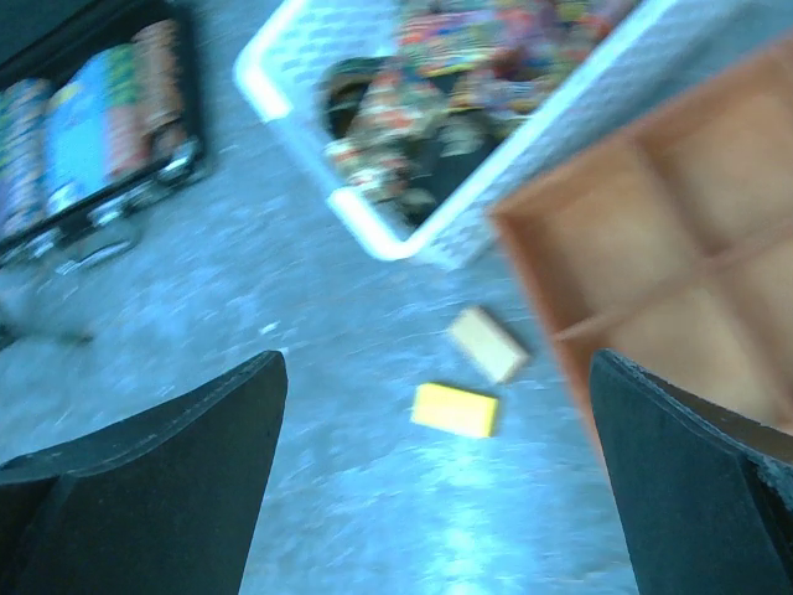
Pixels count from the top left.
Q1. Which way, and how far, should the hand shift sideways to be centered on the tray at x=739, y=248 in cm? Use a full sentence.
A1. The left-right offset of the tray at x=739, y=248 with respect to the end effector is 17.0 cm right.

Q2. how much to nudge the hand left or right for the yellow block at x=450, y=409
In cm, please. Use a full sentence.
A2. The side offset from the fingertips to the yellow block at x=450, y=409 works out to 0.7 cm right.

Q3. What's the approach distance from the fingertips to the wooden block at x=482, y=340 in cm? Use a full sentence.
A3. Moving straight along its axis, the tool tip reaches the level of the wooden block at x=482, y=340 after 11.5 cm.

Q4. What is the remaining forward travel for the fingers to reach the tray at x=739, y=248 in cm? Use a full sentence.
A4. Projected onto the approach axis, the distance from the fingertips to the tray at x=739, y=248 comes to 13.2 cm.

Q5. Give the horizontal offset in the image from the fingertips to the wooden block at x=482, y=340. In cm, please. Use a full sentence.
A5. The off-center distance of the wooden block at x=482, y=340 from the gripper centerline is 2.7 cm right.

